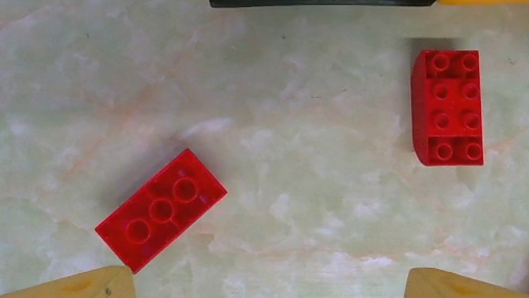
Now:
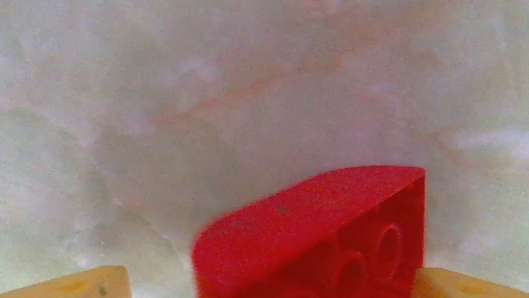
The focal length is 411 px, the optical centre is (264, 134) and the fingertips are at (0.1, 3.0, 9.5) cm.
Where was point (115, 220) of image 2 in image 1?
[57, 229]
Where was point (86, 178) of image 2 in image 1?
[39, 215]
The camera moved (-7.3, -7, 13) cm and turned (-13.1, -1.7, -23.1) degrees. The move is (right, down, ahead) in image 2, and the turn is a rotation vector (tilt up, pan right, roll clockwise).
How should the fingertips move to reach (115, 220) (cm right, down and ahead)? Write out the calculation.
Match in image 1: (57, 229)
Lens distortion: small
Corrected for the turn = (57, 229) rotated by (13.1, 1.7, 23.1) degrees = (71, 51)
Shift in y = 51 - 220 = -169 px
Pixels from centre = 51 - 134 = -83 px
Depth = (focal length * move down - pixels from centre * move ahead) / shift = (411 * (-7) - (-83) * 13) / (-169) = (-2877 - (-1079)) / (-169) = -1798 / (-169) = 10.6 cm
Right of the camera = (x - centre x) * depth / focal length = (115 - 264) * 10.6 / 411 = -3.8 cm
Down from the camera = (y - centre y) * depth / focal length = (220 - 134) * 10.6 / 411 = 2.2 cm
Offset = (right, down, depth) - fingertips = (-3.8, 2.2, 10.6) - (0.1, 3.0, 9.5) = (-3.9, -0.8, 1.1) cm
Is that point where the fingertips would close? maybe
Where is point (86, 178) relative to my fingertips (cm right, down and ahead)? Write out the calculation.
Match in image 1: (39, 215)
Lens distortion: small
Corrected for the turn = (39, 215) rotated by (13.1, 1.7, 23.1) degrees = (58, 31)
Shift in y = 31 - 178 = -147 px
Pixels from centre = 31 - 134 = -103 px
Depth = (focal length * move down - pixels from centre * move ahead) / shift = (411 * (-7) - (-103) * 13) / (-147) = (-2877 - (-1339)) / (-147) = -1538 / (-147) = 10.5 cm
Right of the camera = (x - centre x) * depth / focal length = (86 - 264) * 10.5 / 411 = -4.5 cm
Down from the camera = (y - centre y) * depth / focal length = (178 - 134) * 10.5 / 411 = 1.1 cm
Offset = (right, down, depth) - fingertips = (-4.5, 1.1, 10.5) - (0.1, 3.0, 9.5) = (-4.6, -1.9, 1.0) cm
Is that point where the fingertips would close? no
